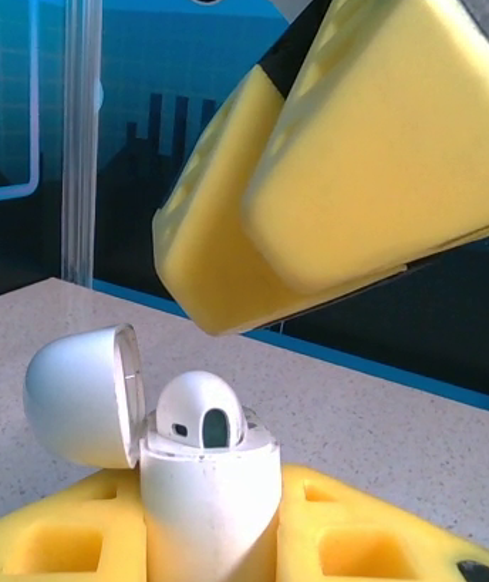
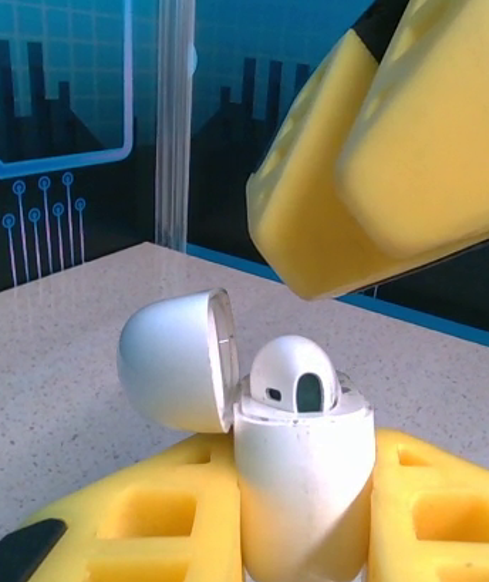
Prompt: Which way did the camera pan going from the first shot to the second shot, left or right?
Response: Left

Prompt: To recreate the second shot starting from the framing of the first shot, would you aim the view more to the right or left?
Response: Left

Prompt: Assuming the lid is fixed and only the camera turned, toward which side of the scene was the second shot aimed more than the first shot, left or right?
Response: Left

